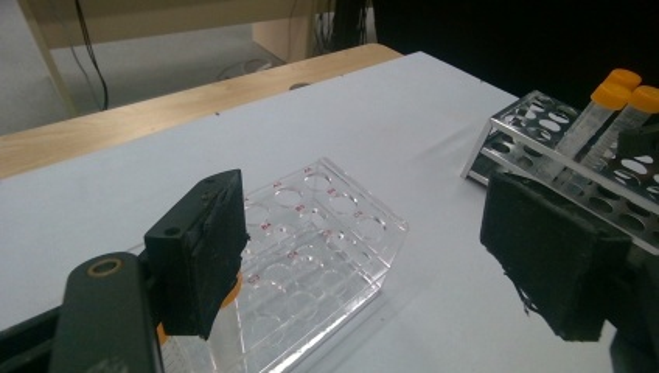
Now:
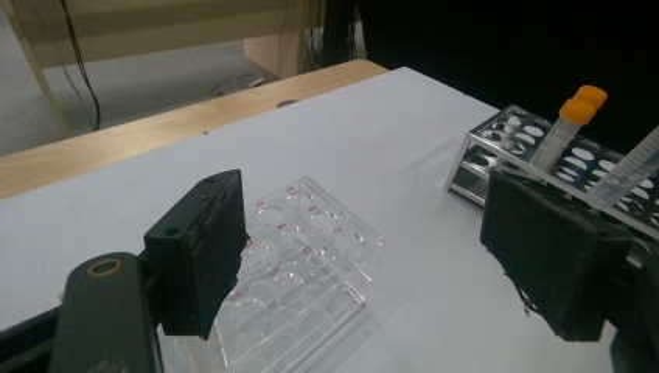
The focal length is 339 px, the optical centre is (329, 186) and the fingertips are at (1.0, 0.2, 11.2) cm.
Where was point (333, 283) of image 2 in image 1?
[352, 269]
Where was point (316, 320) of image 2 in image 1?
[332, 306]
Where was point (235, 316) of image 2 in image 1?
[253, 298]
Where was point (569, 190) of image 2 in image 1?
[597, 179]
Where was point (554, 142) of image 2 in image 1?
[581, 129]
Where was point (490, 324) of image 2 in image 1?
[509, 314]
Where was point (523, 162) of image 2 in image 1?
[548, 149]
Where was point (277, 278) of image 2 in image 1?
[296, 261]
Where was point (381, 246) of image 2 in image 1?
[403, 231]
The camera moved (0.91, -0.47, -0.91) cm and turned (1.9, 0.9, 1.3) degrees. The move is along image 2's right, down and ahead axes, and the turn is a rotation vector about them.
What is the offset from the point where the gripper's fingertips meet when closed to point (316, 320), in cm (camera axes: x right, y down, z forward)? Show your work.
In image 1: (332, 306)
Lens distortion: small
Without the rotation = (332, 306) rotated by (-1.9, -0.9, -1.3) degrees = (330, 319)
Shift in x = 330 - 316 = 14 px
Pixels from centre = 330 - 329 = 1 px
Depth = (focal length · move right - pixels from centre · move ahead) / shift = (339 · 0.91 - 1 · (-0.91)) / 14 = (308.49 - (-0.91)) / 14 = 309.4 / 14 = 22.1 cm
Right of the camera = (x - centre x) · depth / focal length = (316 - 329) · 22.1 / 339 = -0.8 cm
Down from the camera = (y - centre y) · depth / focal length = (320 - 186) · 22.1 / 339 = 8.7 cm
From the fingertips = (right, down, depth) - fingertips = (-0.8, 8.7, 22.1) - (1.0, 0.2, 11.2) = (-1.8, 8.5, 10.9) cm
Between the fingers? no
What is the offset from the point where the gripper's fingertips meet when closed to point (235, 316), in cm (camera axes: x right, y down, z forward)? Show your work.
In image 1: (253, 298)
Lens distortion: small
Without the rotation = (253, 298) rotated by (-1.9, -0.9, -1.3) degrees = (249, 313)
Shift in x = 249 - 235 = 14 px
Pixels from centre = 249 - 329 = -80 px
Depth = (focal length · move right - pixels from centre · move ahead) / shift = (339 · 0.91 - (-80) · (-0.91)) / 14 = (308.49 - 72.8) / 14 = 235.69 / 14 = 16.8 cm
Right of the camera = (x - centre x) · depth / focal length = (235 - 329) · 16.8 / 339 = -4.7 cm
Down from the camera = (y - centre y) · depth / focal length = (316 - 186) · 16.8 / 339 = 6.4 cm
From the fingertips = (right, down, depth) - fingertips = (-4.7, 6.4, 16.8) - (1.0, 0.2, 11.2) = (-5.7, 6.2, 5.6) cm
Between the fingers? no
